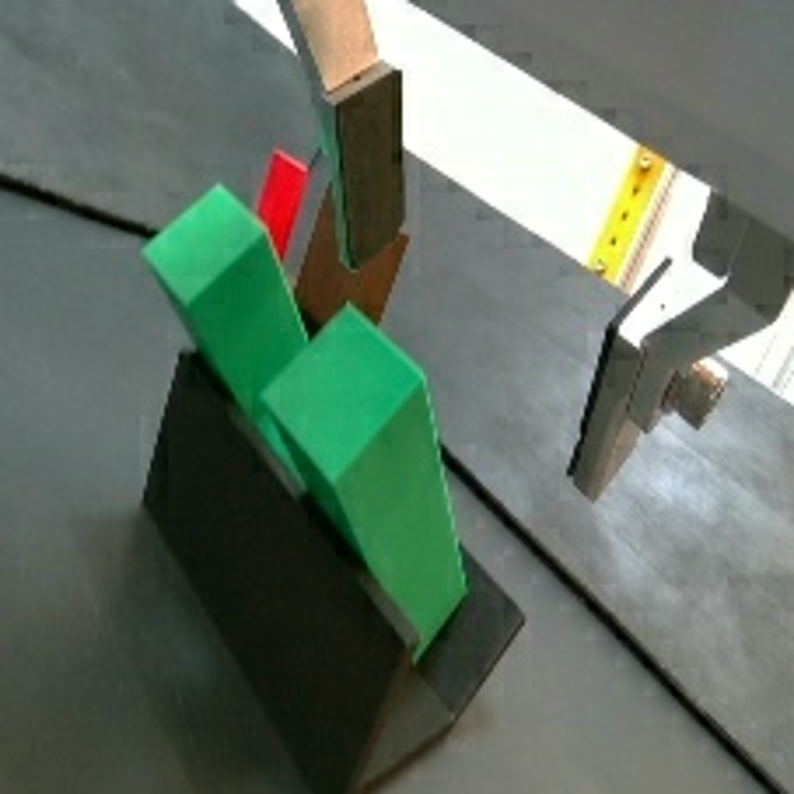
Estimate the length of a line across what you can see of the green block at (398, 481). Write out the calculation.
Real size ≈ 9.1 cm
Edge pixels: (310, 347), (463, 581)
Size in the image = √((463 - 310)² + (581 - 347)²) = 280 px
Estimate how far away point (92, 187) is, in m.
0.402
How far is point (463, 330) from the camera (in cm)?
46.4
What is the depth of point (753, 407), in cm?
40.0
